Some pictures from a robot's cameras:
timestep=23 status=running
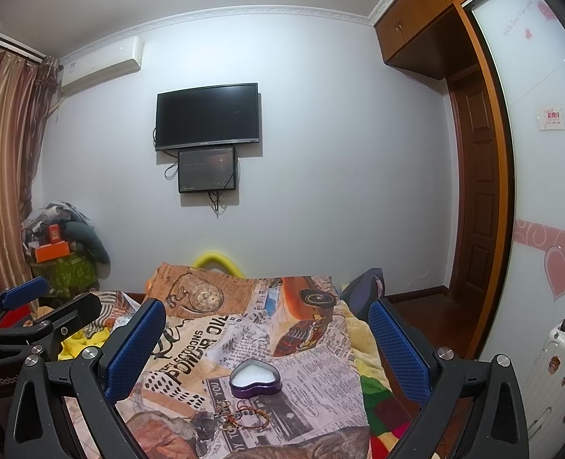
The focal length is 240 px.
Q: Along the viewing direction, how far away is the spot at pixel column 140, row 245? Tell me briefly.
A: 1.6 m.
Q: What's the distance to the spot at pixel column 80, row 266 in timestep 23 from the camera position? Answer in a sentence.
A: I'd say 1.3 m.
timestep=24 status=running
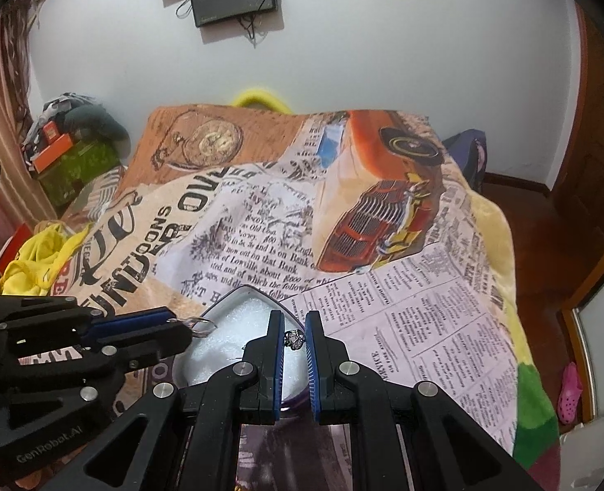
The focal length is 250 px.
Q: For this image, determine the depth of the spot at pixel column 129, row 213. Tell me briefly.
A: 0.3 m from the camera.
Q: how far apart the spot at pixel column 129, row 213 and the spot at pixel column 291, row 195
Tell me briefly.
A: roughly 0.2 m
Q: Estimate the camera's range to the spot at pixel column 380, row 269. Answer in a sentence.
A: The spot at pixel column 380, row 269 sits about 0.2 m away.
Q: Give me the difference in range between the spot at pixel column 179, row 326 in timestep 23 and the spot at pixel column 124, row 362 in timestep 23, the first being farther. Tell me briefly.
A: Just about 0.5 m.
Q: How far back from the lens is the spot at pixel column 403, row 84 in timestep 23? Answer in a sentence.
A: The spot at pixel column 403, row 84 in timestep 23 sits about 1.6 m away.
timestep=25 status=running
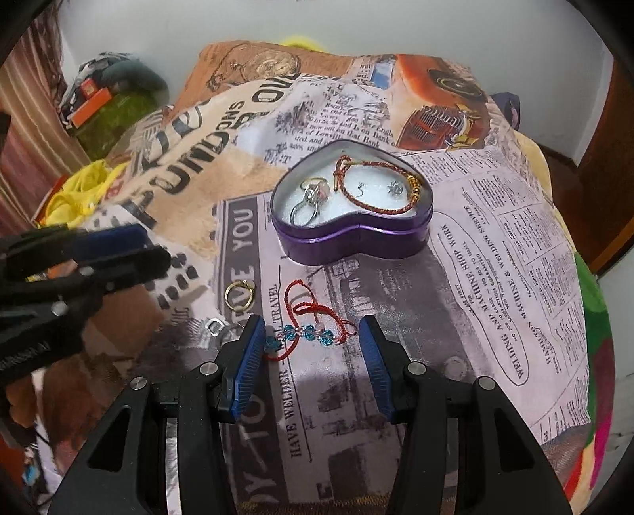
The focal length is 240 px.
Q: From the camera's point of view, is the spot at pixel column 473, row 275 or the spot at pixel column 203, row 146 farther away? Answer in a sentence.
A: The spot at pixel column 203, row 146 is further.
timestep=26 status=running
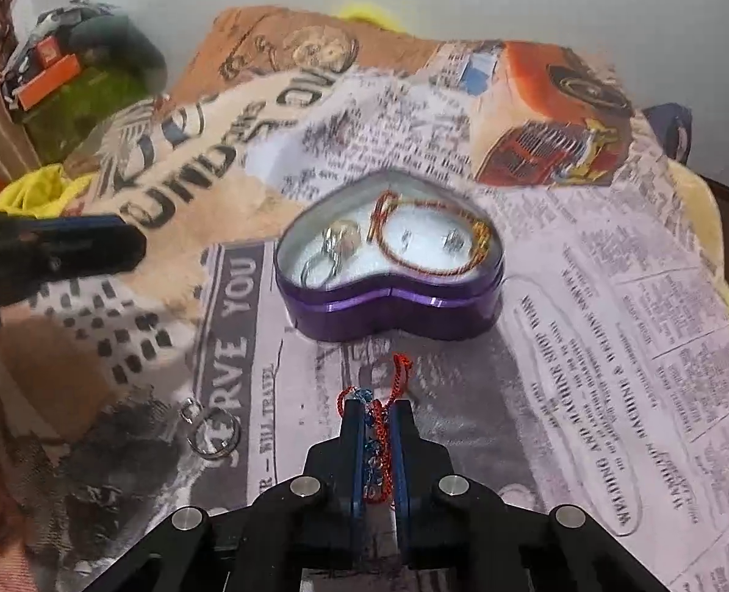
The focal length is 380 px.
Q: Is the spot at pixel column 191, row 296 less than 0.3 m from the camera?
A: yes
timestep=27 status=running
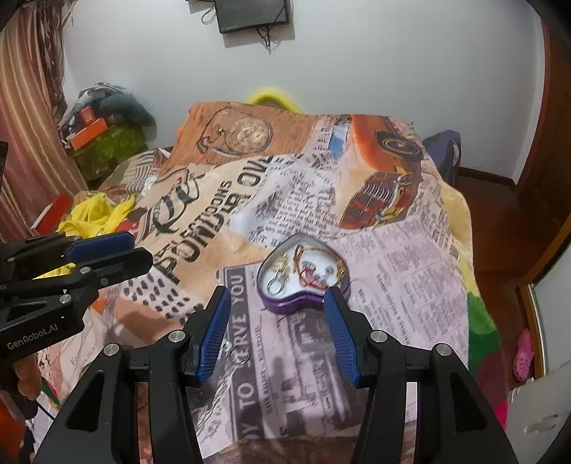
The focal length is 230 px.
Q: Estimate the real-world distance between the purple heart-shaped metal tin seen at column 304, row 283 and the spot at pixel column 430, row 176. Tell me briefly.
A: Straight line: 0.4 m.
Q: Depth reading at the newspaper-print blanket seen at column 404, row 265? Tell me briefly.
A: About 0.3 m.
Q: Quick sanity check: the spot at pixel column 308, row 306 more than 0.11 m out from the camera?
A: yes
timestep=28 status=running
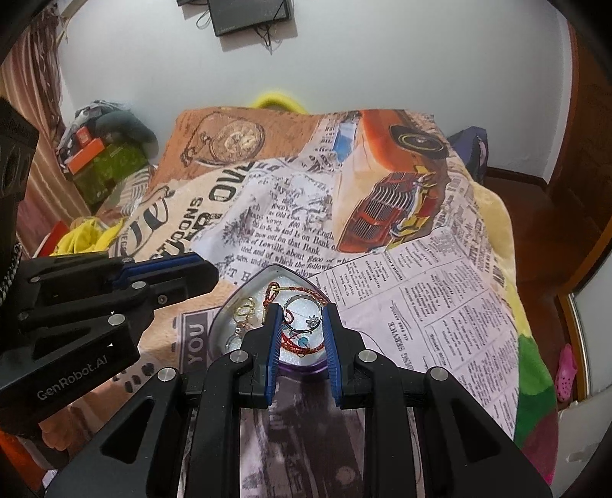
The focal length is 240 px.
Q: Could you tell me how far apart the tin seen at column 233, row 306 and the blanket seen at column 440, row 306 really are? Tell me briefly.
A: Around 0.2 m.
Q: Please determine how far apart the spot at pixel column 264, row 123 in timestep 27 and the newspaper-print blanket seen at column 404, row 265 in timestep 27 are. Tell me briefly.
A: Looks like 0.5 m.
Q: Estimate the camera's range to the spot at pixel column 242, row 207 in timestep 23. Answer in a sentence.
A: It's 1.6 m away.
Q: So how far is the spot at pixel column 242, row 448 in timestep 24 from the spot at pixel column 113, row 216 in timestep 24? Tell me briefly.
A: Around 0.3 m, point to point.
